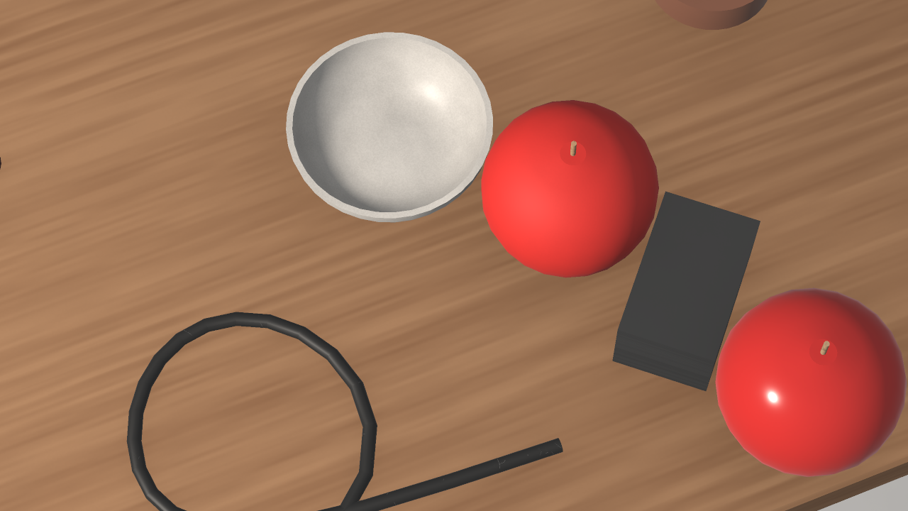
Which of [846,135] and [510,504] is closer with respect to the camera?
[510,504]

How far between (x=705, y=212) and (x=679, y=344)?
0.066 meters

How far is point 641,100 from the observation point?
3.488 feet

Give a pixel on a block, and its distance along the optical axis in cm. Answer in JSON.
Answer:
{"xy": [685, 291], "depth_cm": 98.0}

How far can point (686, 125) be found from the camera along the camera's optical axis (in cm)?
105.7

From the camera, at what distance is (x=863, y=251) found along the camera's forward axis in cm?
103.1

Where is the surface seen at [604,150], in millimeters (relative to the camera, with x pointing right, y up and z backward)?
(67, 47, -972)

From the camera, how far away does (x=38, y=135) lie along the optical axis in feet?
3.473

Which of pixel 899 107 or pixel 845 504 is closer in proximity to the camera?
pixel 899 107

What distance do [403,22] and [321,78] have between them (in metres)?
0.062

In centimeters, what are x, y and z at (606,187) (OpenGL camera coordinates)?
(6.8, 3.0, -96.7)

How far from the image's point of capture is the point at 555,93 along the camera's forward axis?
3.494ft

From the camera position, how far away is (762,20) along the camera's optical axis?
3.542 ft

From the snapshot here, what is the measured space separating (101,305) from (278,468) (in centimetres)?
11.7

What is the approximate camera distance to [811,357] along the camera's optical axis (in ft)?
3.048

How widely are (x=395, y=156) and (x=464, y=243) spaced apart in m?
0.055

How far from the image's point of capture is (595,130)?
976 millimetres
